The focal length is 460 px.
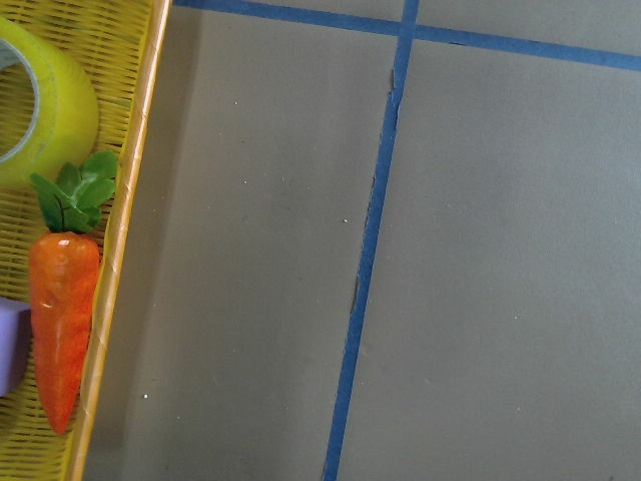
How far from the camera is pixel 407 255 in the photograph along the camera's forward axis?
12.94 inches

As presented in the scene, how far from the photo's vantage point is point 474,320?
0.33 metres

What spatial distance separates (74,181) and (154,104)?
78mm

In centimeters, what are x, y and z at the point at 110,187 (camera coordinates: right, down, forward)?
(-14.4, -3.5, 31.5)

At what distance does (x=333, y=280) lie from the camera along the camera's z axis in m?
0.33

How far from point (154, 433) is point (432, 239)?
0.24 metres

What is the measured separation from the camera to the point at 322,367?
33.2cm

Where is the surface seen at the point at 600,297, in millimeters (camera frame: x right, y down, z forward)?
(194, 40, 322)

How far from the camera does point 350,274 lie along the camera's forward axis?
33.1 cm

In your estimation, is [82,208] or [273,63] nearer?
[82,208]

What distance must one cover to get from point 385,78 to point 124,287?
24.1cm

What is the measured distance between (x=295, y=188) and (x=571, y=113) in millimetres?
199

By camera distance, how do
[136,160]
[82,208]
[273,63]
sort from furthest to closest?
[273,63] → [82,208] → [136,160]

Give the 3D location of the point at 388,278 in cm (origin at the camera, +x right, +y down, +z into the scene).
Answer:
(4.7, 2.8, 32.9)

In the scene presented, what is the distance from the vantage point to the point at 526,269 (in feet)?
1.06

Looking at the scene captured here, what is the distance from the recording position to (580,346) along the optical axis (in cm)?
32.3

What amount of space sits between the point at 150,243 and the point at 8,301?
4.19 inches

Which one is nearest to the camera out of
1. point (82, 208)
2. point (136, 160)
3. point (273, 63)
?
point (136, 160)

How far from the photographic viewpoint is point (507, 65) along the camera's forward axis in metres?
0.32

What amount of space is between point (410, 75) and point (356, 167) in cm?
7.5

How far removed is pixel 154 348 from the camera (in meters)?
0.34

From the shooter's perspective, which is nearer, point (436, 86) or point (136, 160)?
point (136, 160)

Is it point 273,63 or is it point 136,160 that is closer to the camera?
point 136,160
